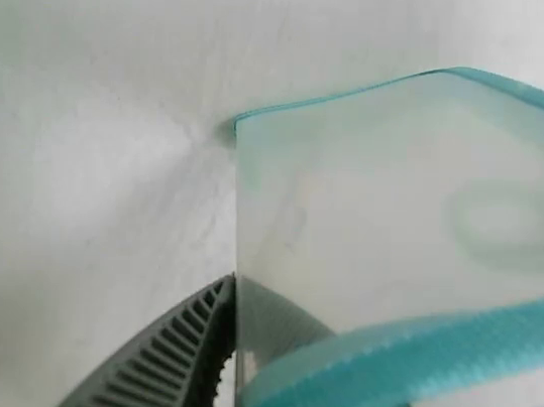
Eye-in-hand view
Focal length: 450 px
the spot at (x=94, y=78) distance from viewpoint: 26.3 centimeters.
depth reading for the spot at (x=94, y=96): 26.3 centimeters.
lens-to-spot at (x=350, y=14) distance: 27.1 centimeters.
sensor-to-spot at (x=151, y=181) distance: 26.7 centimeters.
